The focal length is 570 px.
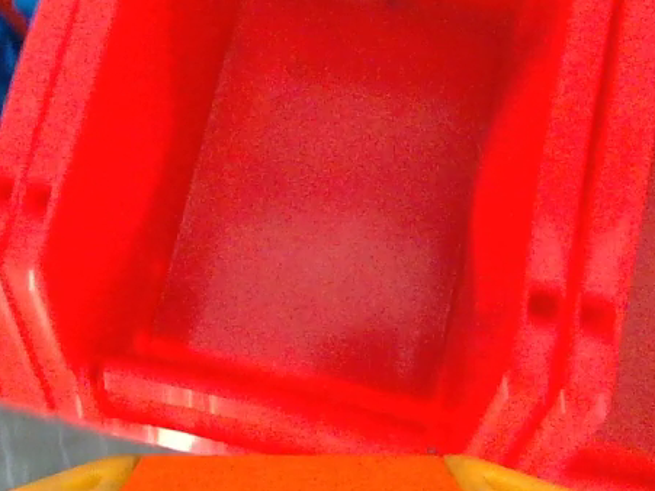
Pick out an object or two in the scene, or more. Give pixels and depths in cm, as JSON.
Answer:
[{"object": "orange brick", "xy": [291, 488], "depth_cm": 7.5}]

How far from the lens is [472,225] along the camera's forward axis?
185mm

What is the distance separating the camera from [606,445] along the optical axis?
18.2cm

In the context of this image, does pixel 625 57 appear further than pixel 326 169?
No

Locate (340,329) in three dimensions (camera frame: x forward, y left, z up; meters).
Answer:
(0.192, -0.004, -0.028)

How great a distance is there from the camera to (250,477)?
7.7 cm

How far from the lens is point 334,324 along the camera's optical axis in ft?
0.631

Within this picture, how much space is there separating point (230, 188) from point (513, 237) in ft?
0.347

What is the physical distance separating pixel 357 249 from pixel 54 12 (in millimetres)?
113

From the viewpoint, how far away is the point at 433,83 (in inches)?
8.16

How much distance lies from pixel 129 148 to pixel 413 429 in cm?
10.6

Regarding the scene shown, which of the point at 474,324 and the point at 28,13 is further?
the point at 28,13

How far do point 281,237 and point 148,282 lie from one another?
0.047 metres

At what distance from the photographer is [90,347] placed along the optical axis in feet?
0.494

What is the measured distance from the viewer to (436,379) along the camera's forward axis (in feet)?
0.610

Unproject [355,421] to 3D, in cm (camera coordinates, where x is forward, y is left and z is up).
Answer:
(14.6, -0.7, -4.6)

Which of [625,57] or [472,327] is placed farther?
[472,327]

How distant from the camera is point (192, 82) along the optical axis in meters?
0.186
